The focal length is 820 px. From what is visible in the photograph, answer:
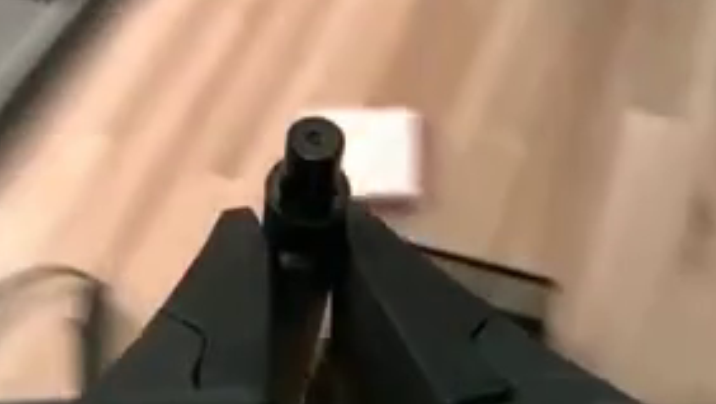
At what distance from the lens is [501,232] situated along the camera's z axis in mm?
509

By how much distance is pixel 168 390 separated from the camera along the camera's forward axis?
0.062 m

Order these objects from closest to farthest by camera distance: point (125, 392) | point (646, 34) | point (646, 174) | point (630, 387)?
point (125, 392), point (630, 387), point (646, 174), point (646, 34)

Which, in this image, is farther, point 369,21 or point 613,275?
point 369,21

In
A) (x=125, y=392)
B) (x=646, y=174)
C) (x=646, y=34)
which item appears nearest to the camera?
(x=125, y=392)

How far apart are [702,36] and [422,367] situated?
1.894ft

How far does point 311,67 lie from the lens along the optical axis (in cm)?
60.2

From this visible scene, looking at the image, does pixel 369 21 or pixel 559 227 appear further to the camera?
pixel 369 21

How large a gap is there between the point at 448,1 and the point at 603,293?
258 mm

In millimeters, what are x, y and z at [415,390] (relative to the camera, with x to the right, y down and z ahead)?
(4, 15, 69)

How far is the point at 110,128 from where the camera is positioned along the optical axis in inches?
23.09

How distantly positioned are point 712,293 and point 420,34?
262 mm

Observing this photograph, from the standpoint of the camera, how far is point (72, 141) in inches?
22.88

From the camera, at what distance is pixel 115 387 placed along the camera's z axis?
0.062 meters

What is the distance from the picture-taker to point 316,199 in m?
0.097

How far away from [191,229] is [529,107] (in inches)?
9.35

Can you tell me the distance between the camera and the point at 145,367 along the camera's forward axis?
0.066 m

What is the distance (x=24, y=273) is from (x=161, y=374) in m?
0.495

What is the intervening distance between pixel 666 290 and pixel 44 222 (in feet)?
1.263

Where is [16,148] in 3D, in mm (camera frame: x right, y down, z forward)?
(-253, -38, 583)

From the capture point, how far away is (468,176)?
53.4 centimetres

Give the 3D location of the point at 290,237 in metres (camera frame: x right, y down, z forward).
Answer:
(-0.008, 0.004, 0.097)
